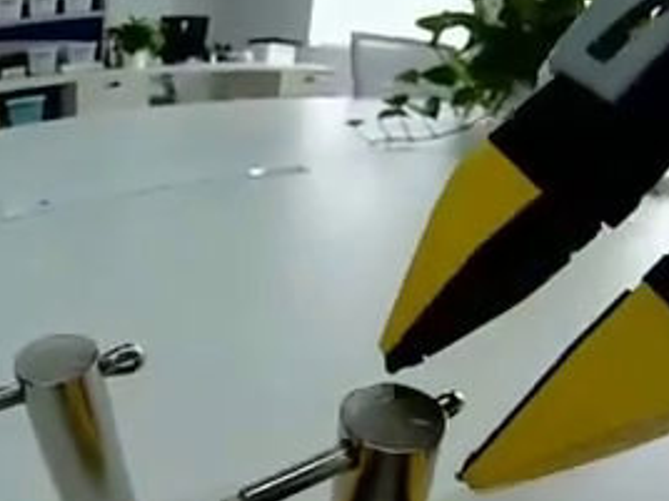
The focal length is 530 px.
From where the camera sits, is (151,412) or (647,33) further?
(151,412)

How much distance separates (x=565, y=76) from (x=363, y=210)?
1.067ft

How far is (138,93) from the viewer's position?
8.471 feet

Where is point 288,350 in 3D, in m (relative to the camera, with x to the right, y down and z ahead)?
(-0.020, 0.043, 0.224)

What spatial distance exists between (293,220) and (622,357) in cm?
32.1

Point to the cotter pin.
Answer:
[295, 477]

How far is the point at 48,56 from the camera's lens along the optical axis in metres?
4.070

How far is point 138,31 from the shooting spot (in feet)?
9.380

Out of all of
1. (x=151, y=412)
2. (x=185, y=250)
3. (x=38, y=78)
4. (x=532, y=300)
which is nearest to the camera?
(x=151, y=412)

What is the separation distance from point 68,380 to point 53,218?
12.83 inches

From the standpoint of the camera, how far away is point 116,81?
2514 millimetres

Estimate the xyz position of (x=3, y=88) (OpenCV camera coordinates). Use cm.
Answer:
(-194.8, -103.9, 261.2)

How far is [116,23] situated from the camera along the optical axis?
4443mm

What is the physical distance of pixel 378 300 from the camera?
0.274 metres

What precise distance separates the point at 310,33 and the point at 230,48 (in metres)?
0.899

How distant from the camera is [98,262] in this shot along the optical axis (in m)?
0.297

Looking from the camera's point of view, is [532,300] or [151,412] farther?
[532,300]

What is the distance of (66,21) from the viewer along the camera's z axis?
4.077 m
